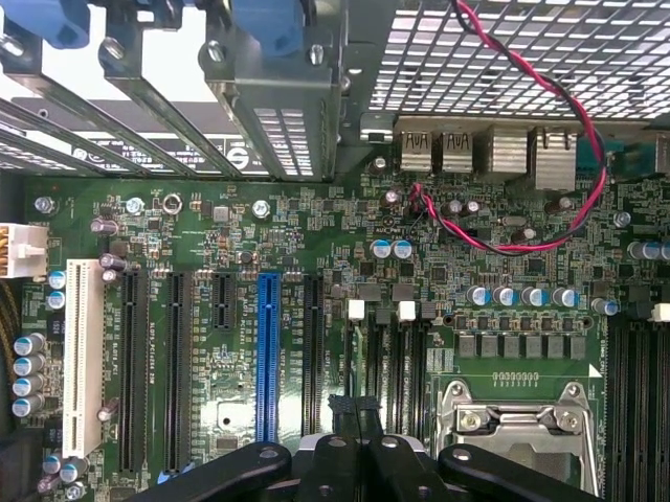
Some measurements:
> For this image, determine the depth of the point at column 177, row 404. A rough figure will do.
About 7 inches
> For this image, determine the depth of the point at column 640, row 131. A rough figure will do.
About 7 inches
> For this image, determine the depth of the CPU socket at column 518, row 429. A rough figure will do.
About 7 inches
> For this image, determine the depth of the point at column 488, row 387. A rough figure will do.
About 8 inches
> For this image, determine the depth of the point at column 559, row 233. A rough figure will do.
About 8 inches
> For this image, determine the depth of the point at column 187, row 354. A rough figure will do.
About 7 inches
> How distant is the CPU socket at column 518, row 429 from the point at column 640, row 131? A rough figure will do.
About 5 inches
> distance camera the point at column 157, row 381
A rough figure will do.
About 7 inches
